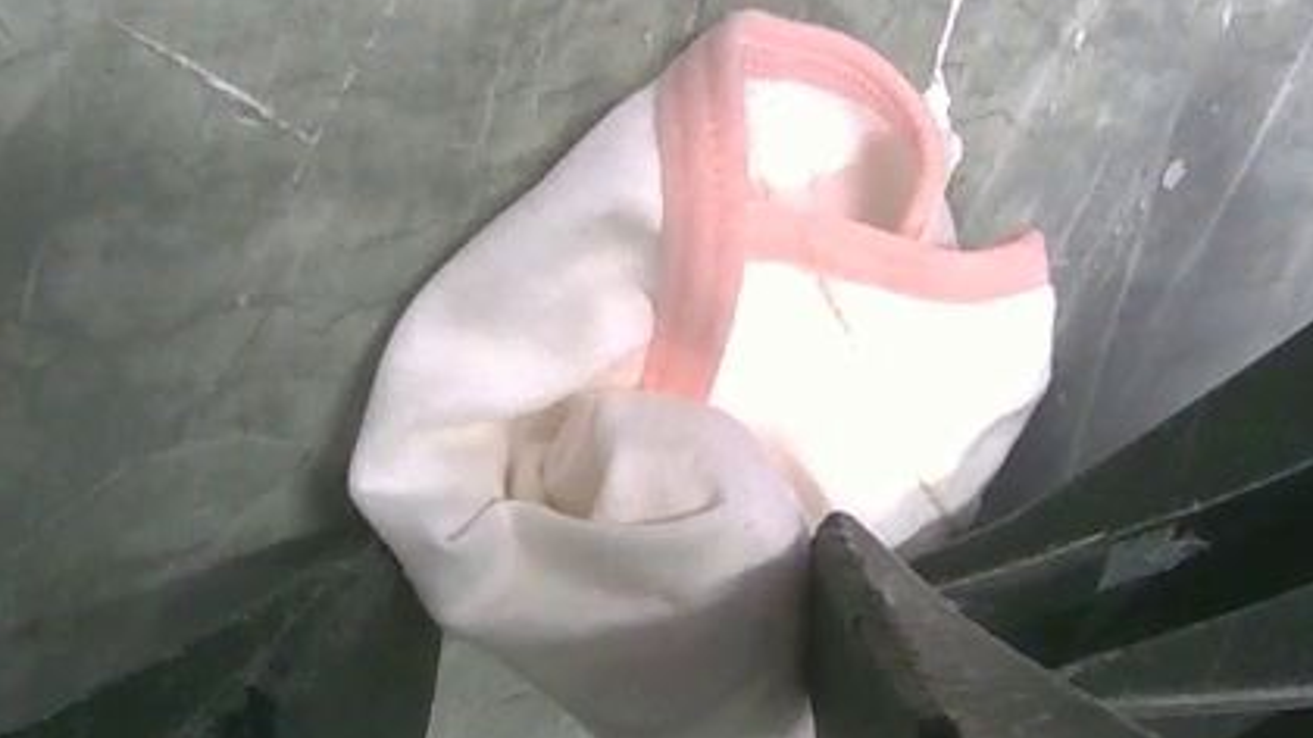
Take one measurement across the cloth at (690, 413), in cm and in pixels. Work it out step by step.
True size ≈ 8.1 cm
Edges: (543, 690), (879, 58)
Size in the image = √((879 - 543)² + (690 - 58)²) = 716 px
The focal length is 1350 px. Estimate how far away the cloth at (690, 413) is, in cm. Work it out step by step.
Distance from the camera = focal length · true size / size in the image = 1350 · 8.1 / 716 = 15.3 cm
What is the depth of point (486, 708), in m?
0.171
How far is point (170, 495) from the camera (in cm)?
12.8
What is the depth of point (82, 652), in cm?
12.8
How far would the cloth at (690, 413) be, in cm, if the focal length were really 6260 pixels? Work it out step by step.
Distance from the camera = focal length · true size / size in the image = 6260 · 8.1 / 716 = 70.8 cm
